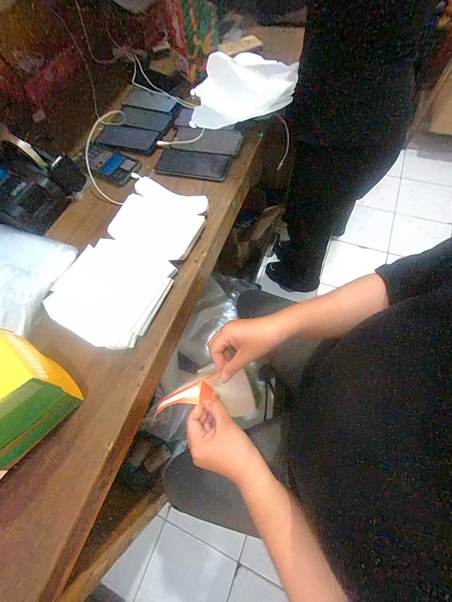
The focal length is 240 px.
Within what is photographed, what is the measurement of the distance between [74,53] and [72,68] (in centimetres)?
3.2

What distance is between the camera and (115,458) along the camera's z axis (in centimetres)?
35.2

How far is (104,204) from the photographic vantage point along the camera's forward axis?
52.6 centimetres

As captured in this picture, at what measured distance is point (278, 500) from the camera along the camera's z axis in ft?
0.965

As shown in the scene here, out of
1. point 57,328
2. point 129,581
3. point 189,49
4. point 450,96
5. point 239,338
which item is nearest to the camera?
point 239,338

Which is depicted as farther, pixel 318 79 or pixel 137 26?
pixel 137 26

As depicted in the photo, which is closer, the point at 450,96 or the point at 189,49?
the point at 189,49

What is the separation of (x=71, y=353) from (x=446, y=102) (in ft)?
6.265

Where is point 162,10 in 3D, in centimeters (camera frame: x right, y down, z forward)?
(-15.0, -68.6, 57.0)

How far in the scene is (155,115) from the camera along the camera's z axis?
2.062 feet

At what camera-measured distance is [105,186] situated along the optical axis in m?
0.533

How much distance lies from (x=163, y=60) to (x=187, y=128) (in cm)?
26.3

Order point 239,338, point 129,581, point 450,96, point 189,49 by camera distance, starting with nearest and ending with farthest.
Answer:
point 239,338 < point 189,49 < point 129,581 < point 450,96

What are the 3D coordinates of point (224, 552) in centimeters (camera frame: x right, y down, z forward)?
(-0.6, 92.2, 88.5)

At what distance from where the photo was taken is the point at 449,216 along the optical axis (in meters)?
1.277

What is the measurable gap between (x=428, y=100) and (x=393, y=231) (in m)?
0.626

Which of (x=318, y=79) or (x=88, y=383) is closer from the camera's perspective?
(x=88, y=383)

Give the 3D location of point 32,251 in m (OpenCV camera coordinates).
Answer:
(-0.366, -0.093, 0.455)

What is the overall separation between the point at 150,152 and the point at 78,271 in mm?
349

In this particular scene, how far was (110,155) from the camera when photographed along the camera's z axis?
56.8 centimetres

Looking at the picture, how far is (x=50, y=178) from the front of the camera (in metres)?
0.500

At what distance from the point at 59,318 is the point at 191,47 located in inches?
28.28

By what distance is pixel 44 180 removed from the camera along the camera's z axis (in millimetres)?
494
